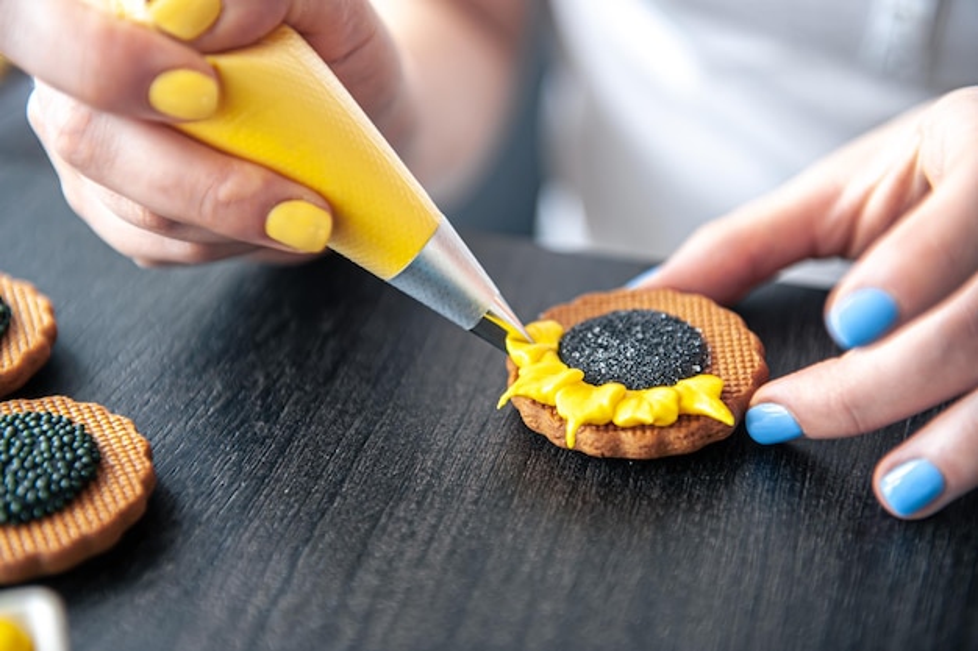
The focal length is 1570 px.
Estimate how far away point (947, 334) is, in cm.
33.3
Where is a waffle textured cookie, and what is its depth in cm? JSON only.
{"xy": [686, 426], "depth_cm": 35.1}
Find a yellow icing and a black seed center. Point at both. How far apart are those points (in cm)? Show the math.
Yellow icing: pixel (608, 395), depth: about 35.5 cm
Black seed center: pixel (635, 348), depth: about 37.3 cm
Gap across the image: about 1.3 cm
Depth gap = 37.3 - 35.5 = 1.8 cm
Distance = sqrt(gap across the image^2 + depth gap^2) = sqrt(1.3^2 + 1.8^2) = 2.2 cm
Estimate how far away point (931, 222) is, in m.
0.327
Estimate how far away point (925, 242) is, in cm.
32.6
